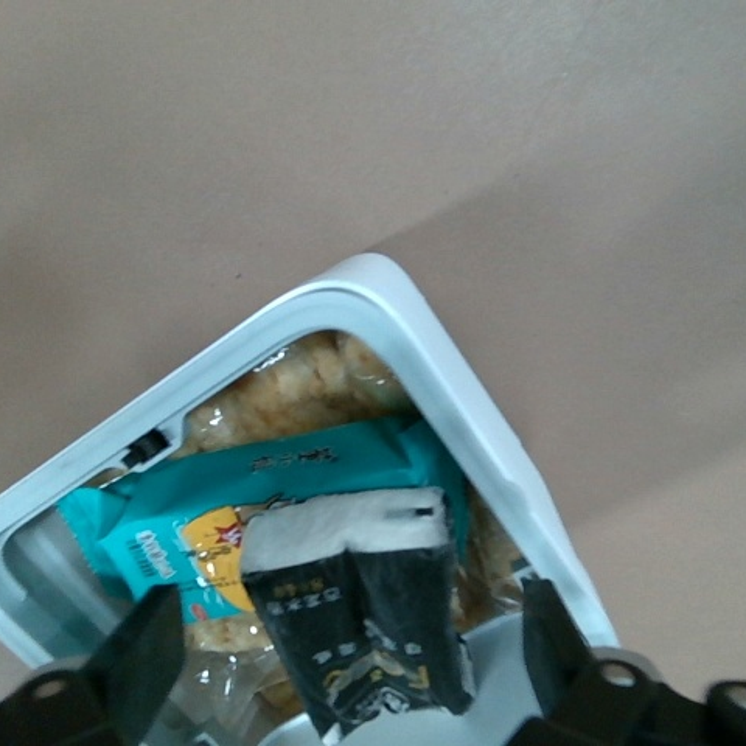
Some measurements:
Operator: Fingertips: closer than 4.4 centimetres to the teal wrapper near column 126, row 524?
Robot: No.
